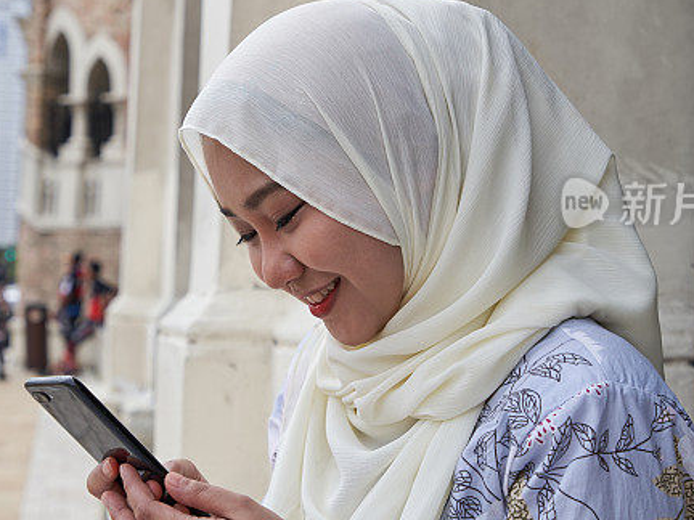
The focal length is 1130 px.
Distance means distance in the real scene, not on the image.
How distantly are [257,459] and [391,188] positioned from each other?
1838 mm

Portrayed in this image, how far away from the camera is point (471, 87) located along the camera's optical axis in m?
1.36

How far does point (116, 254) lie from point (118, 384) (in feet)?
24.3

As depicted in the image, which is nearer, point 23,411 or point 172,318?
point 172,318

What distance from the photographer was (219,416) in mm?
2996

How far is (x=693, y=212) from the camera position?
8.43 feet

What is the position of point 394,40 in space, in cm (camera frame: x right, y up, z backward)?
(6, 27, -137)

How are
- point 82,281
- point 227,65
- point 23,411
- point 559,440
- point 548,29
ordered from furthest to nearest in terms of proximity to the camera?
point 82,281, point 23,411, point 548,29, point 227,65, point 559,440

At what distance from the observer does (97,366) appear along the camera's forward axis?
578 inches

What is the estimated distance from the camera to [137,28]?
738 centimetres

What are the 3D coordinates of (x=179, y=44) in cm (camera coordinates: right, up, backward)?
(-83, 107, -551)

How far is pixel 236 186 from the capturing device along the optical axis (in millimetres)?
1402

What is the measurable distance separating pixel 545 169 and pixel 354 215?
24 cm

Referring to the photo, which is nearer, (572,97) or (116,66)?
(572,97)

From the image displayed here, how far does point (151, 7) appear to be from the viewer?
7203 millimetres

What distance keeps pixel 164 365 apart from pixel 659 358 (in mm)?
2147

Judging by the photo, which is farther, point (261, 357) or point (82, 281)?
point (82, 281)

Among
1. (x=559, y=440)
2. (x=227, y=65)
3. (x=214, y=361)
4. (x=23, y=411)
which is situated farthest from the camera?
(x=23, y=411)

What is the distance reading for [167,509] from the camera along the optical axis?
1.27 meters

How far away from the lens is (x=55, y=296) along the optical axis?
610 inches

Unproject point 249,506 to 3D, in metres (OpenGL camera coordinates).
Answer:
(-0.11, -0.27, -1.24)

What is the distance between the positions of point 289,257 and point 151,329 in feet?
17.9

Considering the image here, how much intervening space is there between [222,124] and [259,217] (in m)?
0.13
